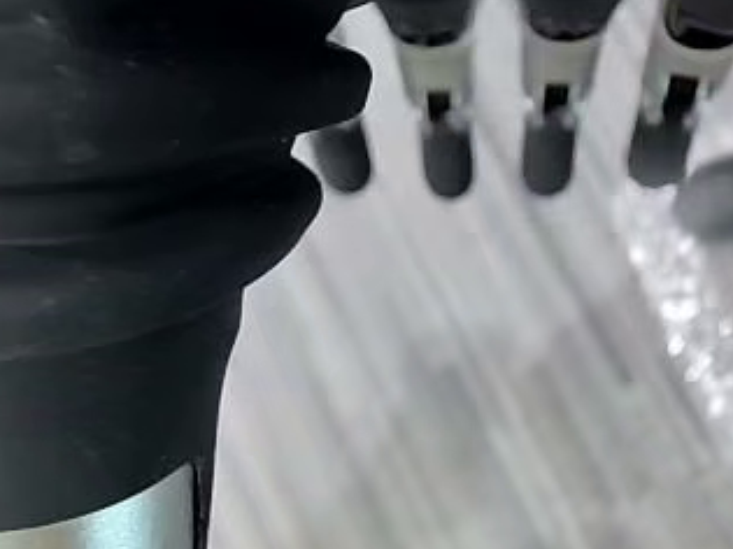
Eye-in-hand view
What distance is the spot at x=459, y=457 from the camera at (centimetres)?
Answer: 60.0 cm.
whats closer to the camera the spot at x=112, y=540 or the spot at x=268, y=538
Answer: The spot at x=112, y=540.
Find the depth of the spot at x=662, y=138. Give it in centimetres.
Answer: 14.8 cm.
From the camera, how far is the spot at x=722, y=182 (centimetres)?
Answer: 54.9 cm.
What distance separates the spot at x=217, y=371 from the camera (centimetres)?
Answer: 8.6 cm.
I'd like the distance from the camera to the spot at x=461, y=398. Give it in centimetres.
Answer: 59.6 cm.
